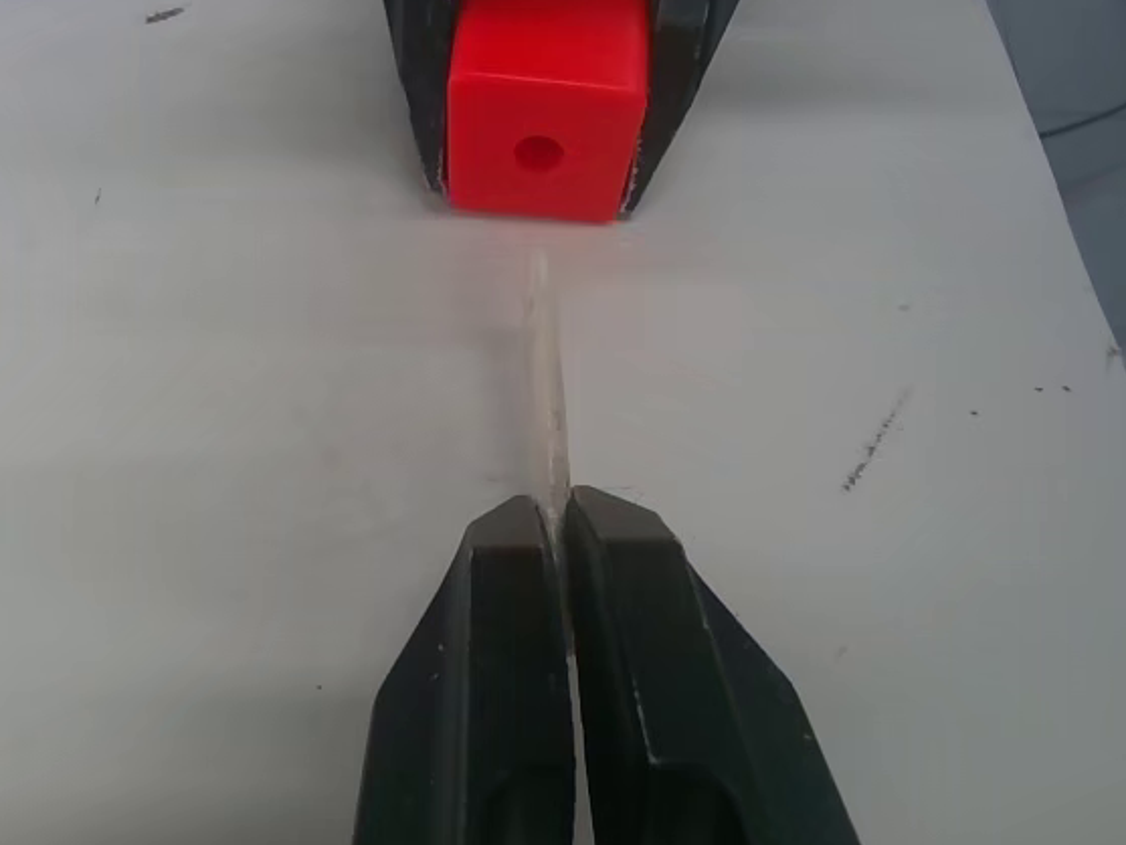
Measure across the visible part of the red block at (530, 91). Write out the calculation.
Actual size ≈ 2.8 cm
Opposite edges: (449, 91), (645, 91)
Size in the image = 645 - 449 = 196 px
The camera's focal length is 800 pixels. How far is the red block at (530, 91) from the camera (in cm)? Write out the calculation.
Distance from the camera = focal length · actual size / size in the image = 800 · 2.8 / 196 = 11.4 cm
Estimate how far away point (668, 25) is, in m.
0.113
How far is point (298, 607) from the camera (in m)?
0.106
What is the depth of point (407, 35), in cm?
11.6
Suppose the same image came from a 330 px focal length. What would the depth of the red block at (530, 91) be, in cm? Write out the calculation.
Distance from the camera = focal length · actual size / size in the image = 330 · 2.8 / 196 = 4.7 cm
